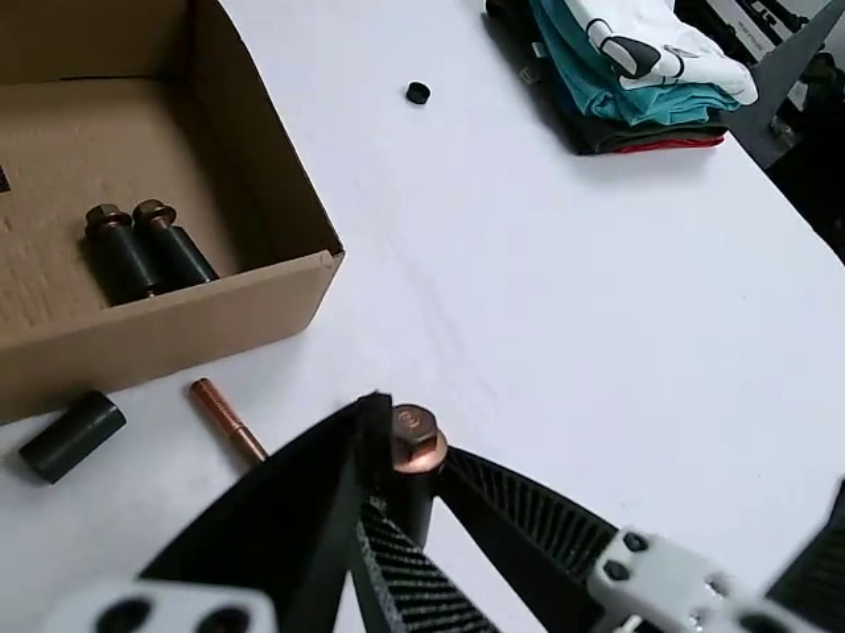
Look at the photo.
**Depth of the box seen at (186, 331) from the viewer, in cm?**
23.6 cm

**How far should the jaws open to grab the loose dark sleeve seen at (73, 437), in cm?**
1.7 cm

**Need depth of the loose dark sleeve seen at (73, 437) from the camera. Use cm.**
22.6 cm

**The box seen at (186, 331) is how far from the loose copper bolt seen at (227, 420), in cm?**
4.4 cm

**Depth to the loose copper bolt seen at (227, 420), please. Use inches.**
10.1 in

